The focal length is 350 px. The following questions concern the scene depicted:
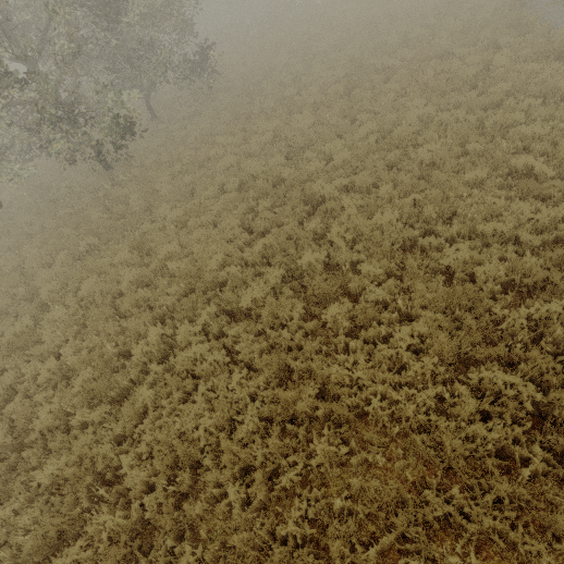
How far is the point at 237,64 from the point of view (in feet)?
89.7

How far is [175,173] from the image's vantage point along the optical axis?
1472 cm

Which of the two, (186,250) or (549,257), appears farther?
(186,250)

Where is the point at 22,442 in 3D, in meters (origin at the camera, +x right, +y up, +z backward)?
(-5.35, -3.32, -6.88)

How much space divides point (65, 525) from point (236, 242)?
22.5 feet

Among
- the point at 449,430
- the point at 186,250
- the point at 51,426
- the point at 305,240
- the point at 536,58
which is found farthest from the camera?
the point at 536,58

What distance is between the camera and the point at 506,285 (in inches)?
257

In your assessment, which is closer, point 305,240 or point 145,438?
point 145,438

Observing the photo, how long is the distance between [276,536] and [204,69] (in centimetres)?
2311

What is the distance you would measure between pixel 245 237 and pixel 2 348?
23.2ft

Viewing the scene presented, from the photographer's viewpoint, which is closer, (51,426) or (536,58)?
(51,426)

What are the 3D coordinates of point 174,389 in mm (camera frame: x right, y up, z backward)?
(-2083, -2087, -6591)

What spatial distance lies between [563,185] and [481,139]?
2.35 m

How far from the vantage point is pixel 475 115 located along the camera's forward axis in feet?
34.6

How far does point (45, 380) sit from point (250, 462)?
534cm

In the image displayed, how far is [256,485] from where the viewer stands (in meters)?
5.00

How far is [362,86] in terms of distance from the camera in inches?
604

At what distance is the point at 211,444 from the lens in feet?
18.0

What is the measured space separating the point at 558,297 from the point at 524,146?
17.5 feet

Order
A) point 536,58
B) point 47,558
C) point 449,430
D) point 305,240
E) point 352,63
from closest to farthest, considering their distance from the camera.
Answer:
point 449,430
point 47,558
point 305,240
point 536,58
point 352,63

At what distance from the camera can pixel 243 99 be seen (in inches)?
758

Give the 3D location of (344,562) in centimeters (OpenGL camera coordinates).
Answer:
(76, -343, -411)

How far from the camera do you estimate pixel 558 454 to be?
4468mm
